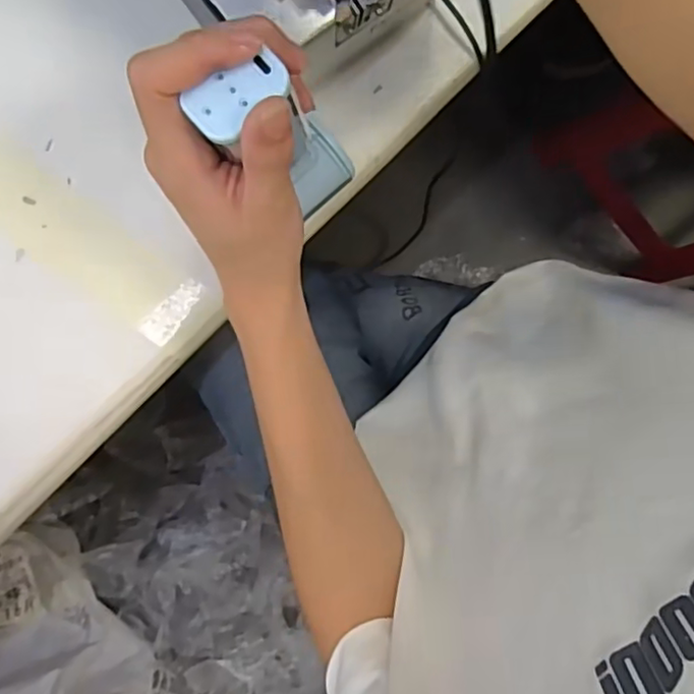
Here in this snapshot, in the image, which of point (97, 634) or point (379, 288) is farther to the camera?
point (97, 634)

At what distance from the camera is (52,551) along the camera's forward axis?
1082 millimetres

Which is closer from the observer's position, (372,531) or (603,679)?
(603,679)

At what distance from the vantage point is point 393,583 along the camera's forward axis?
38.1 centimetres

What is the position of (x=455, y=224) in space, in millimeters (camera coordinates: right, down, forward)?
(190, -213, 1088)

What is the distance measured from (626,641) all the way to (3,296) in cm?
39.7

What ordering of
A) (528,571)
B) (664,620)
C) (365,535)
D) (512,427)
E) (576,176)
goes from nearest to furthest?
(664,620) → (528,571) → (365,535) → (512,427) → (576,176)

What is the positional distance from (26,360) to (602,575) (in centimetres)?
37.1

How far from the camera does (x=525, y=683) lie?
0.291 m

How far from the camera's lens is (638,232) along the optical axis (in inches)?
41.15

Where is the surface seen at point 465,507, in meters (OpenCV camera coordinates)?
(0.080, 0.105, 0.426)

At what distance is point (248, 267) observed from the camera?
0.307 meters

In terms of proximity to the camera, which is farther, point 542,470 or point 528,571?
point 542,470

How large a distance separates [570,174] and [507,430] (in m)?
0.798

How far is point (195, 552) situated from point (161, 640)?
144mm

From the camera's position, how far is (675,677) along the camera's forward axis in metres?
0.236

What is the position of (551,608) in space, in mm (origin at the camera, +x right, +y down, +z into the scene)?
(100, 127, 313)

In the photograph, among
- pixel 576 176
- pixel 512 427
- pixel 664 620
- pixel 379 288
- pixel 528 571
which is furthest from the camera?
pixel 576 176

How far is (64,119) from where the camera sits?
384 millimetres

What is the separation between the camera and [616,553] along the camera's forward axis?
30.4 centimetres

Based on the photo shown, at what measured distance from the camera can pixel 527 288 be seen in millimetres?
518

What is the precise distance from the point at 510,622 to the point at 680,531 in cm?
9.8

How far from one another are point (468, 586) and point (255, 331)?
18.8 cm
